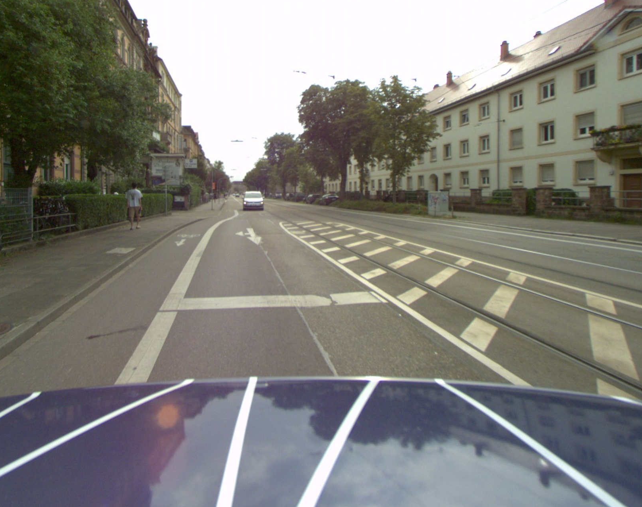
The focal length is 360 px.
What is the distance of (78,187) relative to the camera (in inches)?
662

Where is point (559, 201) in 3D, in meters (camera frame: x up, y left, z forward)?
(3.32, -13.54, 23.99)

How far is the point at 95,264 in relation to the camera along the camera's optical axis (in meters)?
7.24

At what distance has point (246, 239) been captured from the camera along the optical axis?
12.1 metres

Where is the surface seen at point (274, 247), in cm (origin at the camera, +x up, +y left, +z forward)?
(19, 148, 1082)

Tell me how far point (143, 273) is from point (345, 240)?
7.33 metres

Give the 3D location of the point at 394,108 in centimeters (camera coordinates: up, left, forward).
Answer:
(1081, -525, 2709)

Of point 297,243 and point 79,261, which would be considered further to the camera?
point 297,243

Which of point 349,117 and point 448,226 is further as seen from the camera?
point 349,117

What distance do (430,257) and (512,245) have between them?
4.06 meters

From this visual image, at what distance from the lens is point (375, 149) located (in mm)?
32613

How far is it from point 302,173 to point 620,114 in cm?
4079

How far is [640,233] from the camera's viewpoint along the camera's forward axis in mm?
15960

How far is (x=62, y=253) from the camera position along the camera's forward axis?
8155 mm

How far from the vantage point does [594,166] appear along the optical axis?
2563 cm

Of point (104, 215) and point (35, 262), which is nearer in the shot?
point (35, 262)

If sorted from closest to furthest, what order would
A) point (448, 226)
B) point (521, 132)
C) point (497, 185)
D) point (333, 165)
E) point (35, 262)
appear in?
point (35, 262) < point (448, 226) < point (521, 132) < point (497, 185) < point (333, 165)

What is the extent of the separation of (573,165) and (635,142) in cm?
436

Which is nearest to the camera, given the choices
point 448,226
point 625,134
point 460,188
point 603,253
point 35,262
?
point 35,262

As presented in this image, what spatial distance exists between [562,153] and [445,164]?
531 inches

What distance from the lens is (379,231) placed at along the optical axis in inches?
632

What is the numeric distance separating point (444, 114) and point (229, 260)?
37.3 m

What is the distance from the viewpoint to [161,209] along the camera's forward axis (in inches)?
756
